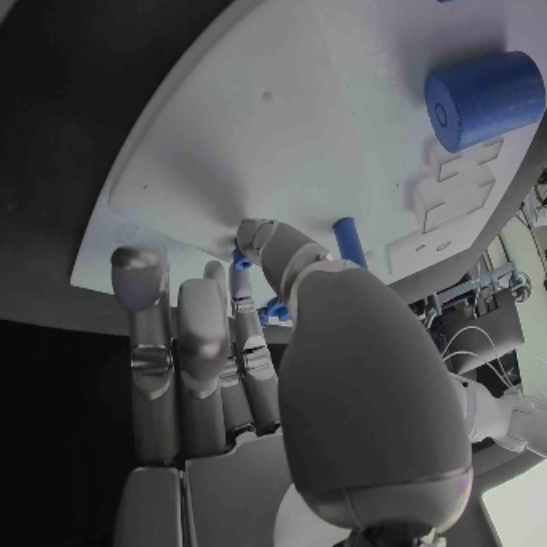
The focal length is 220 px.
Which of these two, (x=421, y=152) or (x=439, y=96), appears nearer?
(x=439, y=96)

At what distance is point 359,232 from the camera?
17.1cm

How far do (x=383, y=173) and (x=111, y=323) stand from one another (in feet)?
1.03

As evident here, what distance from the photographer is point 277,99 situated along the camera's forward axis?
7.2 cm

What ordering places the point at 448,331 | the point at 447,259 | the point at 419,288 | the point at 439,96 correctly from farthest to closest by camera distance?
the point at 448,331, the point at 419,288, the point at 447,259, the point at 439,96

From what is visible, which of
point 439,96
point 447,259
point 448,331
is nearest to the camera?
point 439,96

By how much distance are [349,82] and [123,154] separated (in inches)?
3.90

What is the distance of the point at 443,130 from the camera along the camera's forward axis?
0.08 metres

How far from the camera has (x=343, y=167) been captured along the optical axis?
0.11 m

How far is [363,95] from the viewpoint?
0.267 feet

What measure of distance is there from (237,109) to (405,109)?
8.5 centimetres

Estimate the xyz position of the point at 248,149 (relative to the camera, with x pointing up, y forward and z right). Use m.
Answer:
(0.042, 0.086, -0.011)

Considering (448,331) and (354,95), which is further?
(448,331)

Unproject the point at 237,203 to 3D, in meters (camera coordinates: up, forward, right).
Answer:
(0.029, 0.110, -0.019)

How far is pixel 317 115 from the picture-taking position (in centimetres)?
8.1

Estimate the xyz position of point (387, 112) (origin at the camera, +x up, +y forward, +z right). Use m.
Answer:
(0.068, 0.090, 0.056)

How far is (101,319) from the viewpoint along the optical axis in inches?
8.35

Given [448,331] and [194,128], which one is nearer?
[194,128]

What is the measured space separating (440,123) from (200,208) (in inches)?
4.86

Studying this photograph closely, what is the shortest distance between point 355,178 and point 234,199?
7.0 centimetres

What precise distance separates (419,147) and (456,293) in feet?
4.80

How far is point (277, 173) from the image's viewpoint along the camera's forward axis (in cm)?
10.1

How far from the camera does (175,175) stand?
85 mm
